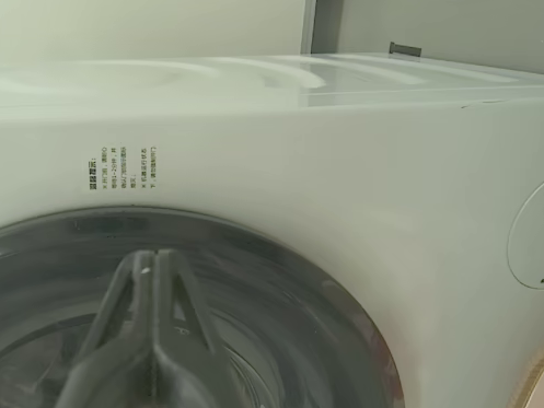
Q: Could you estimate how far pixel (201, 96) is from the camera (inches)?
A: approx. 17.4 in
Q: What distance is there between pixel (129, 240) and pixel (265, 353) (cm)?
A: approx. 15.6 cm
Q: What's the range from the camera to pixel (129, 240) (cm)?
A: approx. 36.6 cm
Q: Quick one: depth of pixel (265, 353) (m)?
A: approx. 0.442 m
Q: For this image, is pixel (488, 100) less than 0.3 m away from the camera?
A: nope
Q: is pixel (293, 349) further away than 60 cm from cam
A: nope
